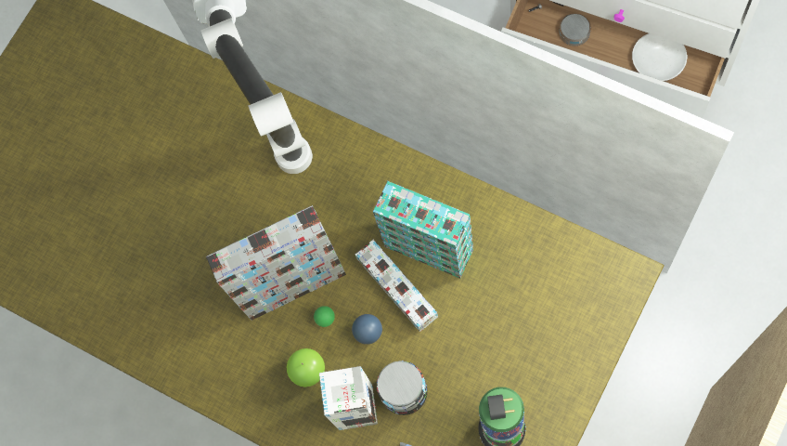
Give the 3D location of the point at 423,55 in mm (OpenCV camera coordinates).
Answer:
(64, -357, 2574)

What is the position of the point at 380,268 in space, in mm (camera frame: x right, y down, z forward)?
(-25, 87, 2284)

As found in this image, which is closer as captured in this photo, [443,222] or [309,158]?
[443,222]

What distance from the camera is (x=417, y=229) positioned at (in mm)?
2108

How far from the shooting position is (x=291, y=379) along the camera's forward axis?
87.85 inches

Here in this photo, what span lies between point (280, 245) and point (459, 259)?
0.348 m

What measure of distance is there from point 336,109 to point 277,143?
991 millimetres

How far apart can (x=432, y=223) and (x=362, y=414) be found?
35.6cm

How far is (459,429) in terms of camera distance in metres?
2.219

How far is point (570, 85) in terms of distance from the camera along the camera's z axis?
7.689 feet

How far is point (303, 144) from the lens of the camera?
90.63 inches

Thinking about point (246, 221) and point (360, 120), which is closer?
point (246, 221)

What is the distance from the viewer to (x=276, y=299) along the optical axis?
2270 millimetres

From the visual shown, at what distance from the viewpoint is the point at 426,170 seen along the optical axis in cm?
237.7

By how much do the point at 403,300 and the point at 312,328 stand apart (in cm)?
18.6

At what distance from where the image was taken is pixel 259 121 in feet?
6.570

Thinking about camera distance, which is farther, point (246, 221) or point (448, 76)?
point (448, 76)
